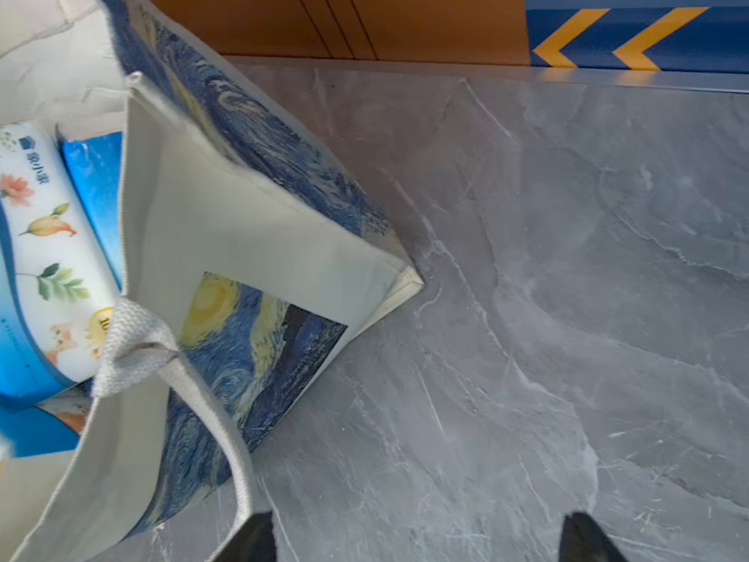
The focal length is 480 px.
If a perception system reported the handle's side relative to the gripper in the camera view with left and right swapped by a bug, which side would it report, left or right? Answer: right
Answer false or true: in the wrist camera view, the gripper is to the left of the handle. Answer: false
